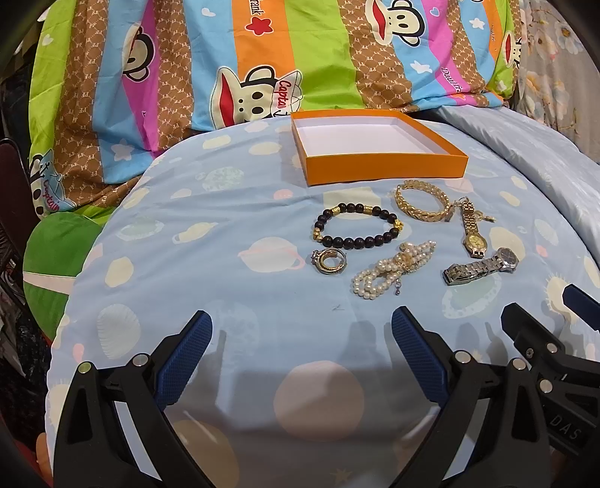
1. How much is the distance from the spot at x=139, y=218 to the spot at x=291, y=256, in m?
0.193
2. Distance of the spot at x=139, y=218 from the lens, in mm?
222
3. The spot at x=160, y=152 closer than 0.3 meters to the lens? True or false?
false
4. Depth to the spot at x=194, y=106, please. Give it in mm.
423
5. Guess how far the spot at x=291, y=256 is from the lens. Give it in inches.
6.7
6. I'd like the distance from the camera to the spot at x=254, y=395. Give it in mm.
103
